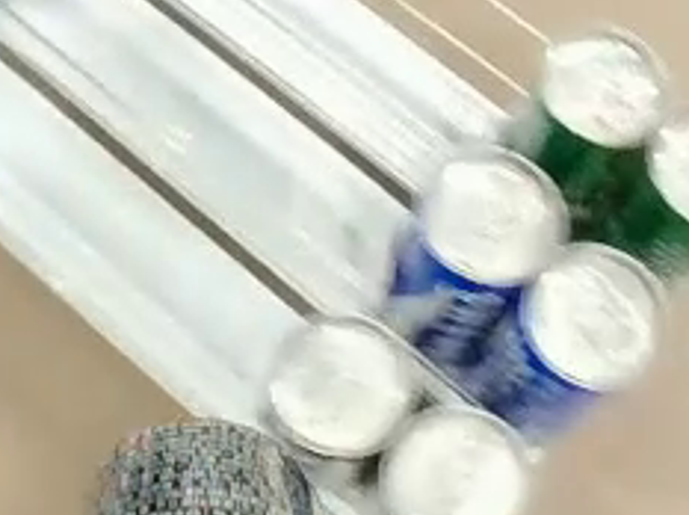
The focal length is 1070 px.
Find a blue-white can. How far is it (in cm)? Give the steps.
Position in the image: (489, 217)
Edges: (418, 214), (519, 292)
Apparent size = √((519 − 418)² + (292 − 214)²) = 128 px
True size ≈ 4.4 cm
Depth = focal length × true size ÷ apparent size = 1070 × 4.4 ÷ 128 = 36.8 cm
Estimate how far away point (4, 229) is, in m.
0.527
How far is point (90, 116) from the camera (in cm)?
54.0
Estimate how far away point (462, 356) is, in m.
0.443
